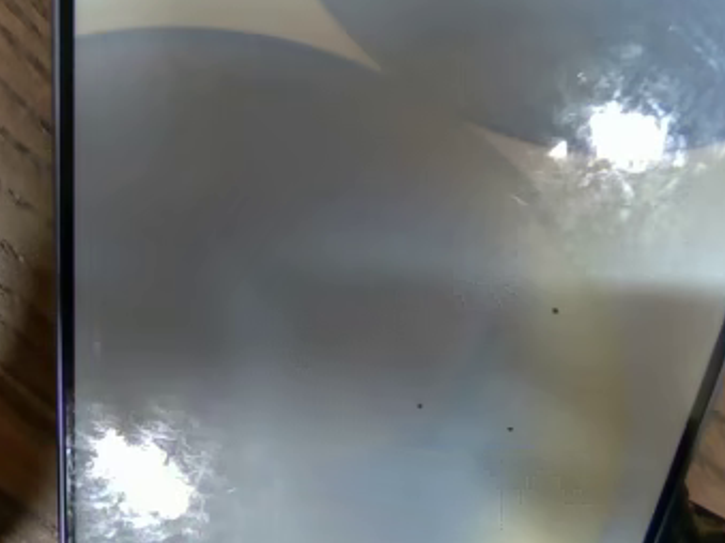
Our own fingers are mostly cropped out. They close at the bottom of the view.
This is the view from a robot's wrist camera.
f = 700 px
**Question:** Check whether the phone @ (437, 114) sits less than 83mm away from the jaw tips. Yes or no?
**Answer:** Yes.

